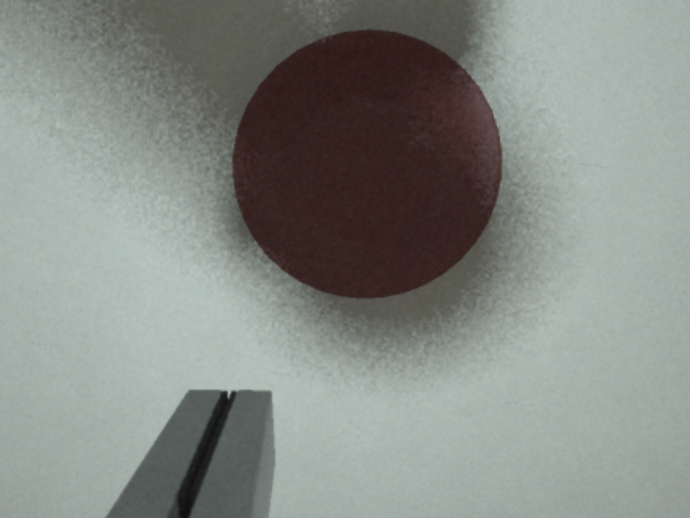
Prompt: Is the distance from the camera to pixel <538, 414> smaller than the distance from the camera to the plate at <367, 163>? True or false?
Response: False

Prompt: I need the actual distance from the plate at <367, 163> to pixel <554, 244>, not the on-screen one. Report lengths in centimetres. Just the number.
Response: 13.9

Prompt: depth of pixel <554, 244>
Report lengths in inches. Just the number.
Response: 12.5

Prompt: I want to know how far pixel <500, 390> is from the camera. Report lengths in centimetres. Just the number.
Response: 35.9

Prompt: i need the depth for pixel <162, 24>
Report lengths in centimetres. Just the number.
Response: 27.2

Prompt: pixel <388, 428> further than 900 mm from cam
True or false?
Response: False

